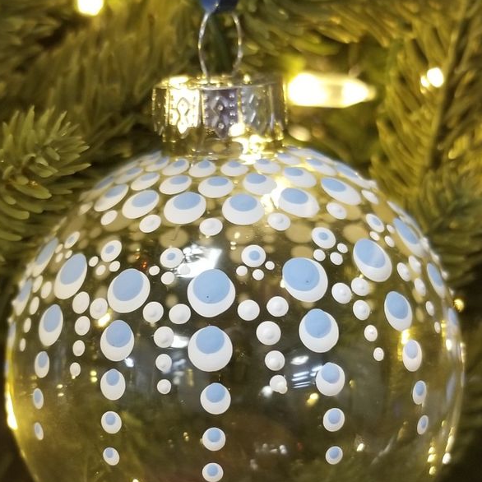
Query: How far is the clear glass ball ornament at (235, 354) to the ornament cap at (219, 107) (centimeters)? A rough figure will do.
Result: 5 centimeters
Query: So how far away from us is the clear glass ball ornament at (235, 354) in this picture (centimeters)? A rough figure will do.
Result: 21 centimeters
